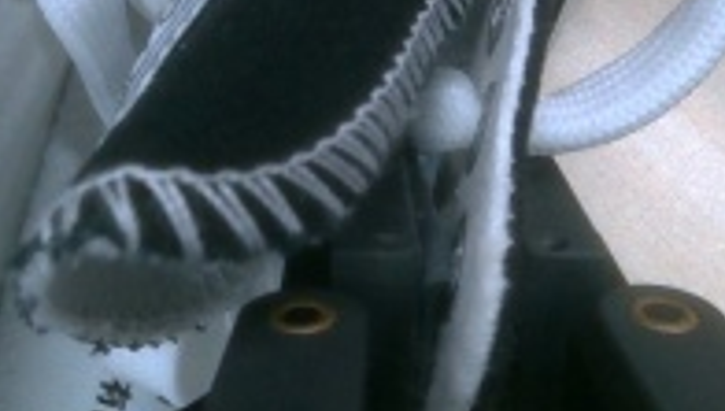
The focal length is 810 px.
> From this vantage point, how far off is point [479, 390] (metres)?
0.079
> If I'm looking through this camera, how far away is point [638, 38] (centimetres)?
15.5
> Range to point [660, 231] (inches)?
6.0
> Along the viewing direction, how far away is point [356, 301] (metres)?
0.075
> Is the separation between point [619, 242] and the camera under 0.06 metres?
No
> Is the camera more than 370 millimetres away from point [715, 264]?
No
